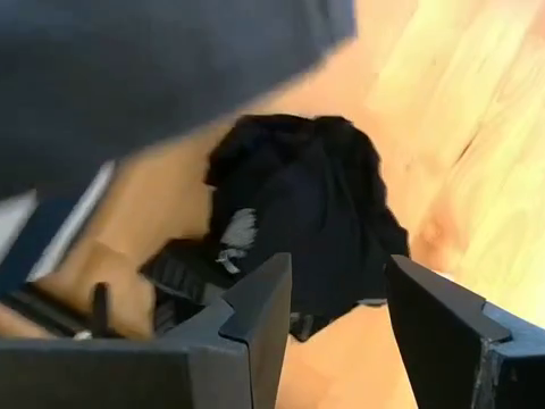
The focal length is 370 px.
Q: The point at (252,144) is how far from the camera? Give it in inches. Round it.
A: 12 in
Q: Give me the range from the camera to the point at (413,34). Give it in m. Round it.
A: 0.34 m
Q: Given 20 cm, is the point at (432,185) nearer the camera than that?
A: No
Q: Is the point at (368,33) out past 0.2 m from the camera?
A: Yes
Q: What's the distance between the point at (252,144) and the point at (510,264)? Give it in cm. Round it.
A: 27 cm
